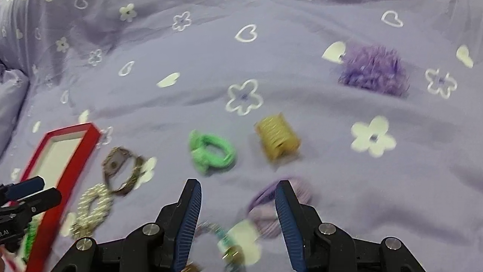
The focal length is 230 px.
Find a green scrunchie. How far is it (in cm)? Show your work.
Location: (204, 160)
Endpoints: (191, 154), (230, 143)
Span in the image = √((230 − 191)² + (154 − 143)²) = 41 px
Real span ≈ 3.9 cm
Distance from the camera = focal length × real span ÷ span in the image = 230 × 3.9 ÷ 41 = 21.9 cm
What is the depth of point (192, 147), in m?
0.23
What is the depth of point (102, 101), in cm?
40.2
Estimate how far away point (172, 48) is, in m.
0.39
